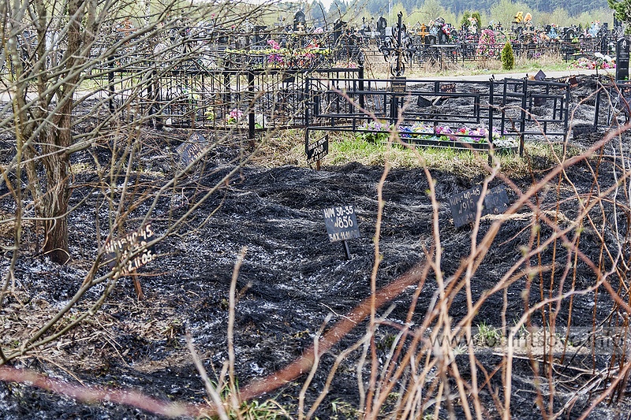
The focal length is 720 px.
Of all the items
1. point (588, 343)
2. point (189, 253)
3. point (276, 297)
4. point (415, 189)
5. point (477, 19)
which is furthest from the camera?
point (477, 19)

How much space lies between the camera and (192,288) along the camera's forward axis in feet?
15.5

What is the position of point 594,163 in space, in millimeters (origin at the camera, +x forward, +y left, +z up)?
(8805, -3427, 572)

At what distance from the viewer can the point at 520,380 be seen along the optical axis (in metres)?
3.49

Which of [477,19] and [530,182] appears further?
[477,19]

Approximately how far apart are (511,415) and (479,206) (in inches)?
80.0

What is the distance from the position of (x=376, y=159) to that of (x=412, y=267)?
3906 millimetres

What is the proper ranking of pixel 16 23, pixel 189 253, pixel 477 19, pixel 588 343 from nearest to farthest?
pixel 16 23 < pixel 588 343 < pixel 189 253 < pixel 477 19

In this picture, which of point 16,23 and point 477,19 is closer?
point 16,23

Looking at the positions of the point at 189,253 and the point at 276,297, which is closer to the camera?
the point at 276,297

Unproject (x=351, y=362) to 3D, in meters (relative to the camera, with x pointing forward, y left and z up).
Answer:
(3.72, -0.19, -0.79)

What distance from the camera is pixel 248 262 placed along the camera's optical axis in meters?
5.55

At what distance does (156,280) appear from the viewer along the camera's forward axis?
491cm

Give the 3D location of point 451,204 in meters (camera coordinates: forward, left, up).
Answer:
(5.88, -1.12, 0.05)

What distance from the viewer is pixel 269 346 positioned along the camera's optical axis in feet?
12.8

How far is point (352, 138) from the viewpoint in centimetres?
1031

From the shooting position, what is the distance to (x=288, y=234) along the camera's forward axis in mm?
6273

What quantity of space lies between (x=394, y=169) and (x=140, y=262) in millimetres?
4774

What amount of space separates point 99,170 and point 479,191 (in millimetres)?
3614

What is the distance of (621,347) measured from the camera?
146 inches

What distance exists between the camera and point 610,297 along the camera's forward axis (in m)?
4.73

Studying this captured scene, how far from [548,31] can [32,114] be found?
114ft

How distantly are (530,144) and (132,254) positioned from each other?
799cm
